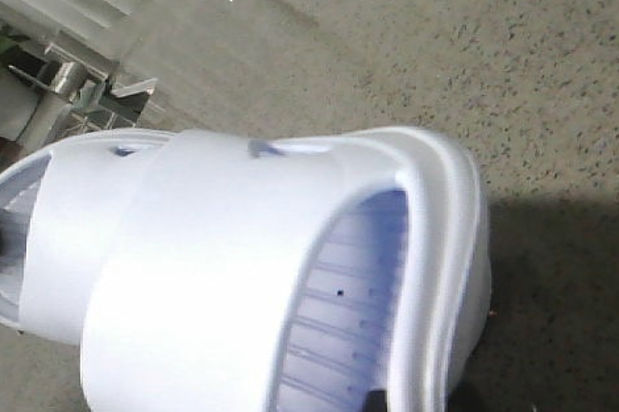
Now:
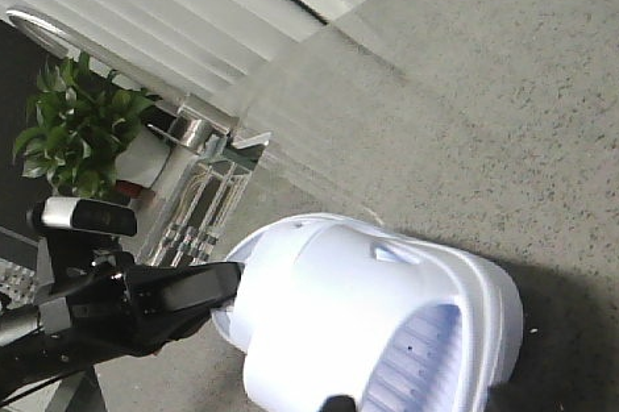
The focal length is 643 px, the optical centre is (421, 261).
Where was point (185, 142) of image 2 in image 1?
[54, 88]
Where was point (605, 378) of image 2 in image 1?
[589, 373]
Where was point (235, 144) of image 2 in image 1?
[114, 91]
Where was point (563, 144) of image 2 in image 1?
[518, 91]
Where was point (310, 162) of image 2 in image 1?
[205, 112]
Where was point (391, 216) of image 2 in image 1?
hidden
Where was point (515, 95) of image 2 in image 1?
[455, 35]
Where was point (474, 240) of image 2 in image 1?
hidden
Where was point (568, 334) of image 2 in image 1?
[537, 319]
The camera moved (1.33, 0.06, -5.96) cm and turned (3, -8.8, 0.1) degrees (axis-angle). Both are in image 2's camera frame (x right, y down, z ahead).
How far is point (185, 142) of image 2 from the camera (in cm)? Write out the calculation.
Same point in image 1: (54, 88)
Lens distortion: small
Corrected for the turn = (54, 88) rotated by (-3, 8.8, -0.1) degrees = (178, 135)
Shift in x = 178 - 185 = -7 px, too small to triangulate
Depth ≈ 115.1 cm
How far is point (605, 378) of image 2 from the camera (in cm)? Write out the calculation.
Same point in image 1: (589, 373)
Lens distortion: small
Corrected for the turn = (589, 373) rotated by (-3, 8.8, -0.1) degrees = (703, 415)
Shift in x = 703 - 605 = 98 px
Pixels from centre = 703 - 421 = 282 px
Depth = (focal length · move right - pixels from centre · move ahead) / shift = (643 · 1.33 - 282 · (-5.96)) / 98 = (855.19 - (-1680.72)) / 98 = 2535.91 / 98 = 25.9 cm
